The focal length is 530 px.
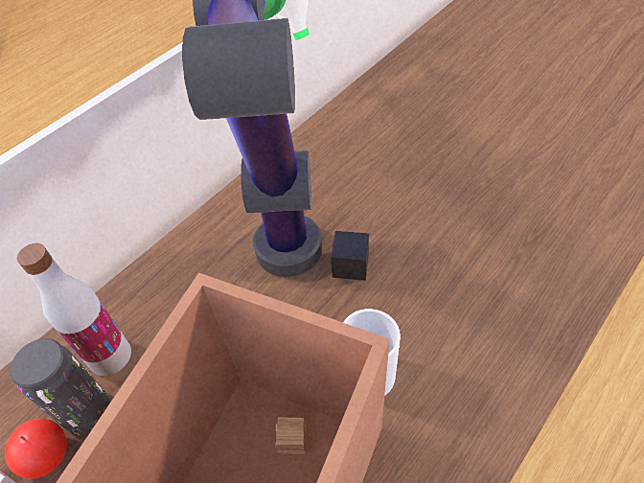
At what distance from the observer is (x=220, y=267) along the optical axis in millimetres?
809

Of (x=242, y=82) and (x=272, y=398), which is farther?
(x=272, y=398)

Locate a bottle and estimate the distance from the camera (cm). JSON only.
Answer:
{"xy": [76, 313], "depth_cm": 59.6}

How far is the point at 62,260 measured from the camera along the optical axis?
3.216ft

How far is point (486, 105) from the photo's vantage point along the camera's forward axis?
1.02 meters

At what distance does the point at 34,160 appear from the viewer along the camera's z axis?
2.755 ft

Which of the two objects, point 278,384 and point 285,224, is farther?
point 285,224

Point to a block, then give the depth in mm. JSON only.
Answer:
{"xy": [290, 435], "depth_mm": 607}

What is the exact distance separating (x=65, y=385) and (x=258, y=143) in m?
0.34

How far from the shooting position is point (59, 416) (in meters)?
0.60

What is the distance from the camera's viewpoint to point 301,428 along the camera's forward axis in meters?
0.61

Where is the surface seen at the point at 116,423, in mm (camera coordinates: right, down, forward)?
(-175, 155, 442)

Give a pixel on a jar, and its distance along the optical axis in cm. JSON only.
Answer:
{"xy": [58, 385], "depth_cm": 56.2}

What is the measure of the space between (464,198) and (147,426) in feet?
1.96

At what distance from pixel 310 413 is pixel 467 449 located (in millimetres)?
185

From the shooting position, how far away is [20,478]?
0.62 m

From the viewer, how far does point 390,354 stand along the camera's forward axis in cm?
59.0

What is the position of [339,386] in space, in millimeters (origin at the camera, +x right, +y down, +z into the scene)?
(18, 155, 568)

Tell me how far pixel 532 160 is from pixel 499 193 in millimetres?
99
